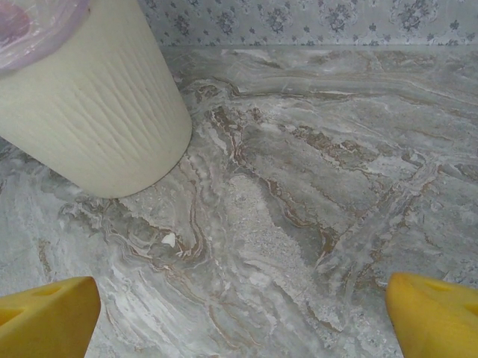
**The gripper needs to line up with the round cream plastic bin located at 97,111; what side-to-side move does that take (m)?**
0.162 m to the left

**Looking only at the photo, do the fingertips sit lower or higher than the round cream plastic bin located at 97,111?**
lower

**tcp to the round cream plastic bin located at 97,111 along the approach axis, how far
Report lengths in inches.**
10.3 in

